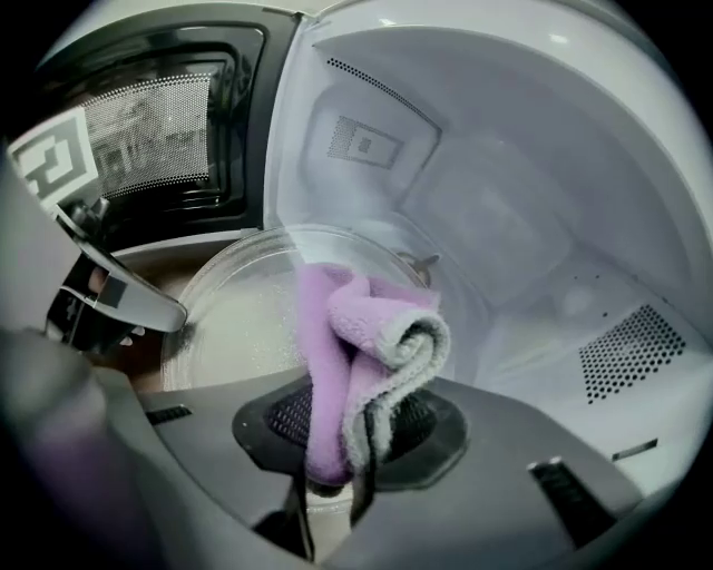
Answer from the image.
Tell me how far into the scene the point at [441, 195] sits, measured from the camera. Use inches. 10.9 inches from the camera.
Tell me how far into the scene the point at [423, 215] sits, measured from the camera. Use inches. 12.4 inches from the camera.
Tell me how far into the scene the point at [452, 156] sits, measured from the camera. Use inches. 9.0 inches from the camera.
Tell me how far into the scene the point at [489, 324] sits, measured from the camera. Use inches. 8.5 inches from the camera.
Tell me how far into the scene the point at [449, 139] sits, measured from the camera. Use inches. 8.5 inches from the camera.
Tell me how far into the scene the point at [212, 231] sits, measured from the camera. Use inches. 6.6 inches from the camera.
